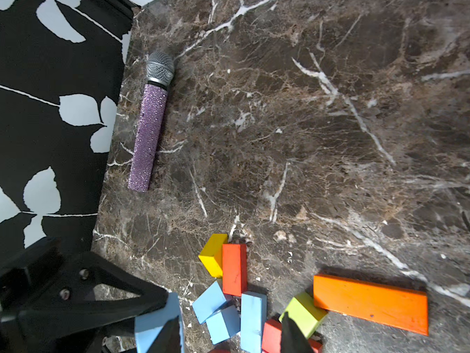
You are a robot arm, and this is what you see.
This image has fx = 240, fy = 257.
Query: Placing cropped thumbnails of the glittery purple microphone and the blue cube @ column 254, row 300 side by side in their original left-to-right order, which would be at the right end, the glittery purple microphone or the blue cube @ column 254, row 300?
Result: the blue cube
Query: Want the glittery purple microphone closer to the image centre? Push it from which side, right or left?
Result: left
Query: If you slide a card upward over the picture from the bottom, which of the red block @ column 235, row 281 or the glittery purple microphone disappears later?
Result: the glittery purple microphone
